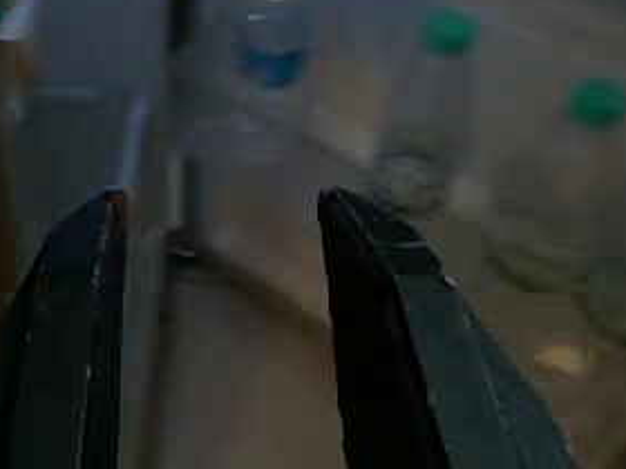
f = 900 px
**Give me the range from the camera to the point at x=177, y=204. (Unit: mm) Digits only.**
874

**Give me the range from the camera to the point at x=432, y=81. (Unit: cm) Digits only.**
52.7

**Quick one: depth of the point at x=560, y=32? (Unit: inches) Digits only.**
21.3

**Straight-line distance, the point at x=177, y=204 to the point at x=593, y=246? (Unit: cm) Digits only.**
43.9

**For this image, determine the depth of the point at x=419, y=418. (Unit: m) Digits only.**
0.078

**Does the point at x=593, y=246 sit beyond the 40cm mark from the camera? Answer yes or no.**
yes

